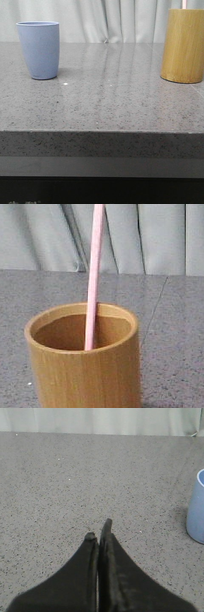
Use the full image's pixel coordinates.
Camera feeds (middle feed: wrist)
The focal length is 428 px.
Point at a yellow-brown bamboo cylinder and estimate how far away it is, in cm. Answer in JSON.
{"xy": [85, 396], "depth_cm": 29.5}
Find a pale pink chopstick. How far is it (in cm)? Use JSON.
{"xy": [94, 265], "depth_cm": 32.4}
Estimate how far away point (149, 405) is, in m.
0.44
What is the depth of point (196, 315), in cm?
60.8
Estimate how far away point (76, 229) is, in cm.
72.5
